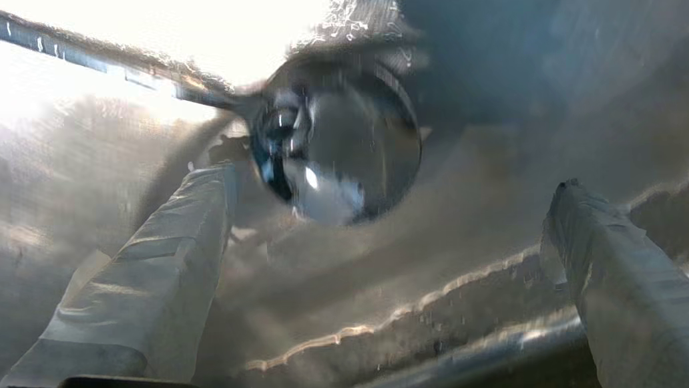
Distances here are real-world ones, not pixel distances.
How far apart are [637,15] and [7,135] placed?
0.635 feet

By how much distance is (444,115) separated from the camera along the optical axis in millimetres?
140

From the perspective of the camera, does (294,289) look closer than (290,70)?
No

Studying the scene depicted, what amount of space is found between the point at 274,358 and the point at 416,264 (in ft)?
0.254

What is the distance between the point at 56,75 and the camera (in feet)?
0.416

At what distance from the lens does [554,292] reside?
0.180 meters

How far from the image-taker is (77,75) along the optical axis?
127 millimetres

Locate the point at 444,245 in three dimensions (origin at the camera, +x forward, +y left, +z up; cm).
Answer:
(16.4, -3.9, -2.0)

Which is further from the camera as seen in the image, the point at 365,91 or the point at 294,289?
the point at 294,289

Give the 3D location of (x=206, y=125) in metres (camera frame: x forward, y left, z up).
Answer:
(0.137, 0.043, 0.021)

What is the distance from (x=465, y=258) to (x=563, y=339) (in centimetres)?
6.1

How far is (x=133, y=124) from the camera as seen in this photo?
135 millimetres

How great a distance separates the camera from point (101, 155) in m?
0.139

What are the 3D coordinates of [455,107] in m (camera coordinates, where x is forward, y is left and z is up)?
(0.139, -0.036, 0.028)

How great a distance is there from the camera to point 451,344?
0.620 feet

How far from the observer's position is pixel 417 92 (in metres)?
0.136

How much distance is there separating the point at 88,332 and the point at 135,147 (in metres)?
0.079

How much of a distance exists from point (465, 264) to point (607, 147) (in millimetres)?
66

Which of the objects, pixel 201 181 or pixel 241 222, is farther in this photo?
pixel 241 222

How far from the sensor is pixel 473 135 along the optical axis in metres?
0.144
